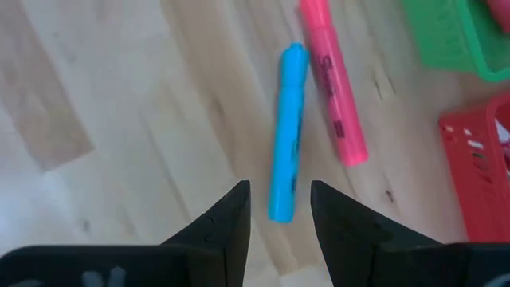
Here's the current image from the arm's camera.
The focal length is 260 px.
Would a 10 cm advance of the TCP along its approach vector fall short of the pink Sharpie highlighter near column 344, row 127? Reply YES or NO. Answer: NO.
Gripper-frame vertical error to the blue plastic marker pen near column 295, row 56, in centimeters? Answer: up 5.1
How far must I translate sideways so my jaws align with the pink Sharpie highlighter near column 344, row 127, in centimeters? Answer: right 4.8
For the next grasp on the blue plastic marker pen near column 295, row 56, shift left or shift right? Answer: right
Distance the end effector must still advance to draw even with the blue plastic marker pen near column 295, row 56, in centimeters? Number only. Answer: 8.0
